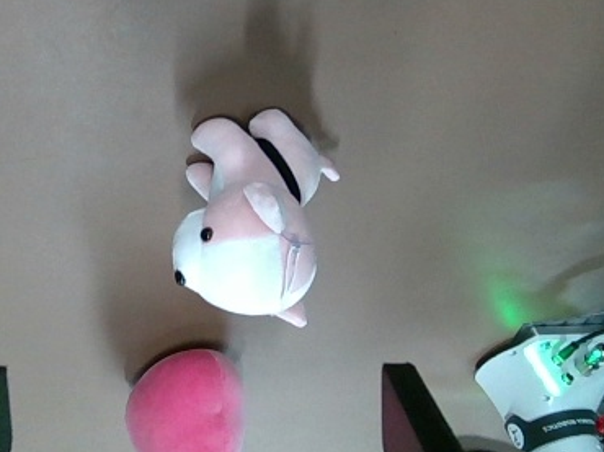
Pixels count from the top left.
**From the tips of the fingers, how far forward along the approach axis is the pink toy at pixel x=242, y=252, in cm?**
About 30.8 cm.

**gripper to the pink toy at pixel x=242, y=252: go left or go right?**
For the pink toy at pixel x=242, y=252, it's right.

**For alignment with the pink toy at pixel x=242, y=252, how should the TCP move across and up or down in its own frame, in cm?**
Move 1.8 cm right and 5.7 cm down.

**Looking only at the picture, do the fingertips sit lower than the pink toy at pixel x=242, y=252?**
Yes.

